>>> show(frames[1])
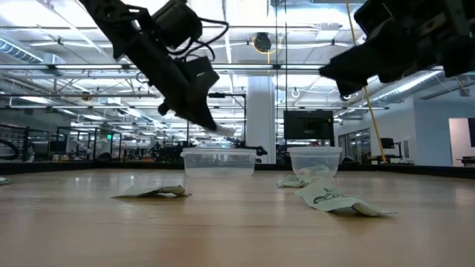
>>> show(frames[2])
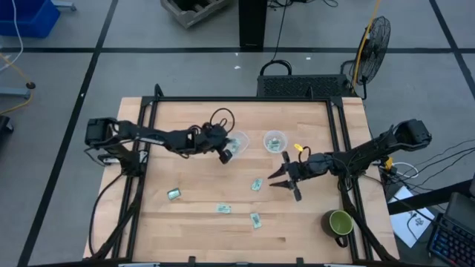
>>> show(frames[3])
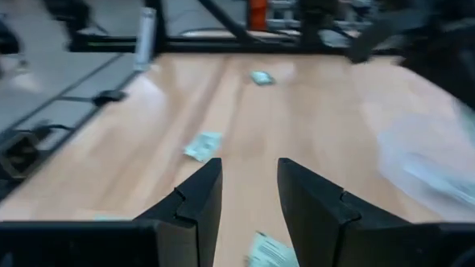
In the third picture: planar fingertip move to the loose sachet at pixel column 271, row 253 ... 1 inch to the right, 5 inches down
